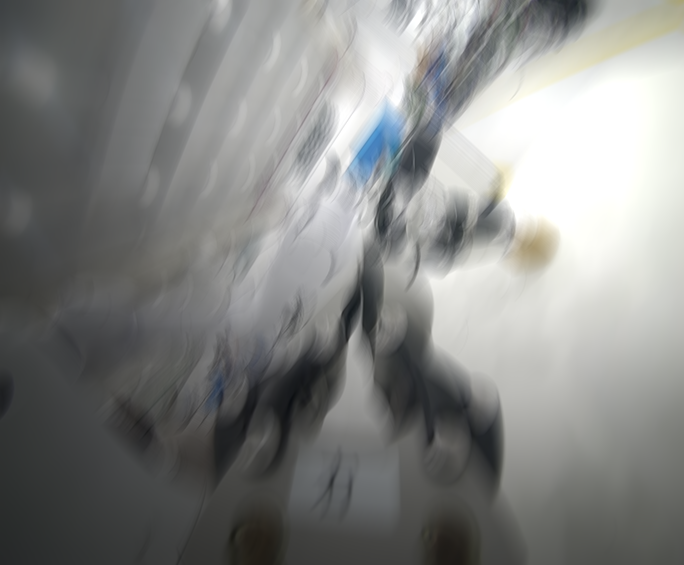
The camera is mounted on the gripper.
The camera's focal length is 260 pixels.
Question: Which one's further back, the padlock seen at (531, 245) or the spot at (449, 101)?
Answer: spot at (449, 101)

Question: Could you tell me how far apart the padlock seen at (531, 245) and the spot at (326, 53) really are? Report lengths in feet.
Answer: 22.1

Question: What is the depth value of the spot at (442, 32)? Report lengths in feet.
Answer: 14.7

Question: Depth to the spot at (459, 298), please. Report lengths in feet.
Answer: 1.3

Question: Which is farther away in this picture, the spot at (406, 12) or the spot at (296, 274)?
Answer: spot at (406, 12)

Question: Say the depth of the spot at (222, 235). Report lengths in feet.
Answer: 18.6

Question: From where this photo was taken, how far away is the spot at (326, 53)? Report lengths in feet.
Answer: 17.0

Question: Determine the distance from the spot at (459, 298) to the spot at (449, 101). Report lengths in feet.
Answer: 20.0

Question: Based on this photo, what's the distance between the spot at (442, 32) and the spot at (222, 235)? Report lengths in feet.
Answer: 19.6

